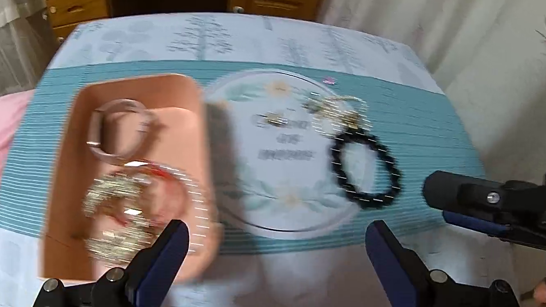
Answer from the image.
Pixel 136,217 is 1.7 centimeters above the table.
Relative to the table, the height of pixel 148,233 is 1.8 centimeters.
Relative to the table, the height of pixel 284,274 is 0.0 centimeters.
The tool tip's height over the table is 7.1 centimeters.
